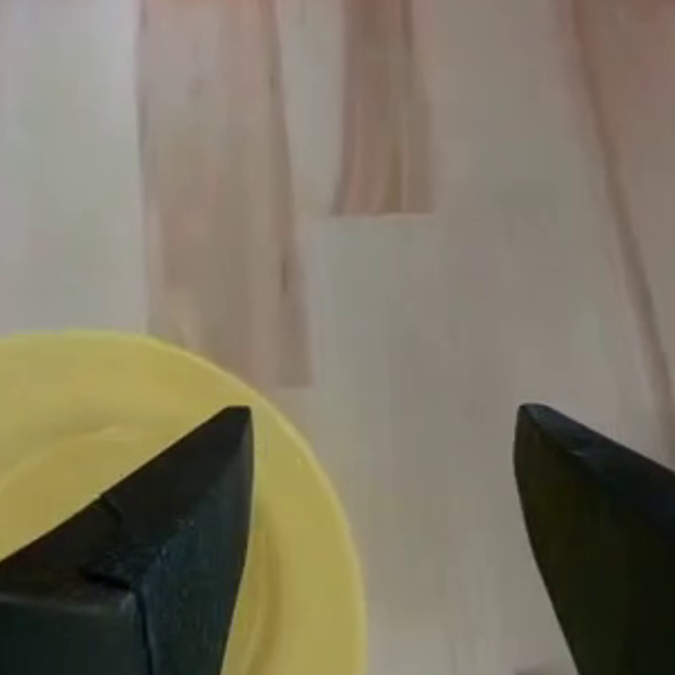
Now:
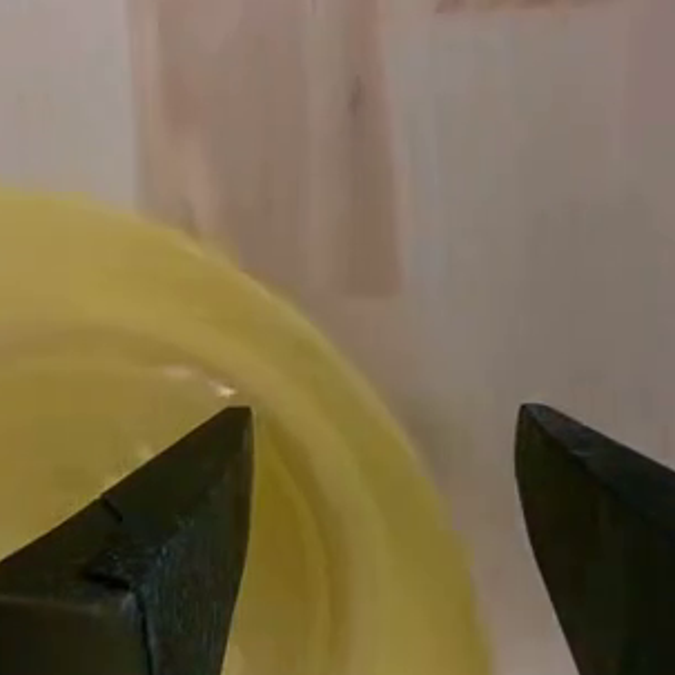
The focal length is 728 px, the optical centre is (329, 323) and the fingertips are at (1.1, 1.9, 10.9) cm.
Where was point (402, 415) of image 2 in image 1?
[325, 466]
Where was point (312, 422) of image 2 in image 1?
[265, 478]
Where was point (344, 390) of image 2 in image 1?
[287, 451]
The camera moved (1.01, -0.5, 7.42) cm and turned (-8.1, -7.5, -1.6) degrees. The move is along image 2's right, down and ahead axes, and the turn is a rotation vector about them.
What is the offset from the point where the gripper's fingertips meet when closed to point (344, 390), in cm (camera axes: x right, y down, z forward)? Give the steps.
In image 1: (287, 451)
Lens distortion: small
With the camera's turn undone = (287, 451) rotated by (8.1, 7.5, 1.6) degrees = (380, 347)
Parallax in y = 347 − 390 = -43 px
Pixels from centre = 347 − 323 = 24 px
Depth = (focal length × move down − pixels from centre × move ahead) / parallax = (728 × (-0.5) − 24 × 7.42) / (-43) = (-364 − 178.08) / (-43) = -542.08 / (-43) = 12.6 cm
Right of the camera = (x − centre x) × depth / focal length = (344 − 329) × 12.6 / 728 = 0.3 cm
Down from the camera = (y − centre y) × depth / focal length = (390 − 323) × 12.6 / 728 = 1.2 cm
Offset = (right, down, depth) − fingertips = (0.3, 1.2, 12.6) − (1.1, 1.9, 10.9) = (-0.8, -0.7, 1.7) cm
Between the fingers? no
